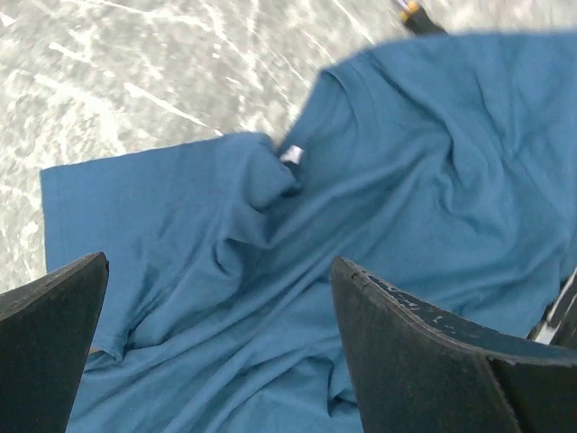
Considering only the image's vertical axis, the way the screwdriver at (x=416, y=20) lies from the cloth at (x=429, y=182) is up.
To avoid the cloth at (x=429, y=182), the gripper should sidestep left.
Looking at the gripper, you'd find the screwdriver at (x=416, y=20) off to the right in this shot.
